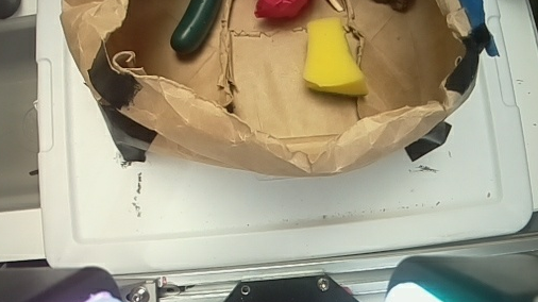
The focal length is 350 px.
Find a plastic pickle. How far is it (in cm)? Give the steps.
Location: (197, 10)
Opposite edges: (187, 6), (215, 19)
Apparent span = sqrt((215 - 187)^2 + (19 - 6)^2) = 31 px
True span: about 2.4 cm
Distance from the camera = focal length * true span / apparent span = 350 * 2.4 / 31 = 27.1 cm
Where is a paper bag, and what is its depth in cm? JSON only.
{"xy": [238, 133], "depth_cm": 16.5}
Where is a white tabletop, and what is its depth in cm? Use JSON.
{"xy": [269, 208], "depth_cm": 28.6}
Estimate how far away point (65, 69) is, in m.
0.305
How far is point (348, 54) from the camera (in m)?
0.255
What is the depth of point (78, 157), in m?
0.298
